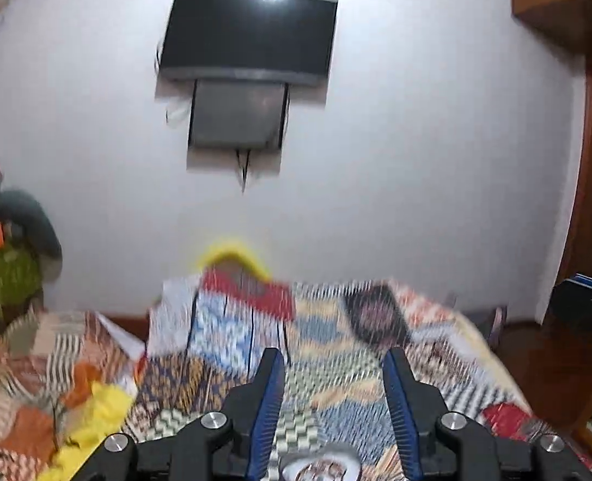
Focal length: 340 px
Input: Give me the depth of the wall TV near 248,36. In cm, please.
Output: 122.7 centimetres or so.
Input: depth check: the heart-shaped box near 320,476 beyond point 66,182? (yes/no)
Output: no
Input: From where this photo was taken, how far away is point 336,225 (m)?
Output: I'd estimate 1.568 metres.
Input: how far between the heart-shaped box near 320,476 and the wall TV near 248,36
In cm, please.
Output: Roughly 148.1 centimetres in a straight line.
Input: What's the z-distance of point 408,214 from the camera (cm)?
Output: Depth: 160.2 centimetres.
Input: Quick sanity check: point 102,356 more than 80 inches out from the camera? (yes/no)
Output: no
